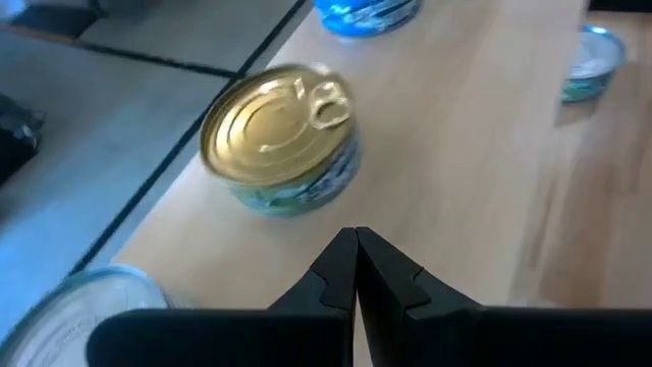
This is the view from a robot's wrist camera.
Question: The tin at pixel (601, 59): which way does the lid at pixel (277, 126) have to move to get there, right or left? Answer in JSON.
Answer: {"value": "right"}

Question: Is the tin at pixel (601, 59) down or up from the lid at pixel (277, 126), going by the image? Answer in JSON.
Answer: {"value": "up"}

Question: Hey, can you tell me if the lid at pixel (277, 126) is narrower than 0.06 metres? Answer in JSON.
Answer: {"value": false}

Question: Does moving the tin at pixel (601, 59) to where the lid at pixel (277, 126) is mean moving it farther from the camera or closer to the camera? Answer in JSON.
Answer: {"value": "closer"}

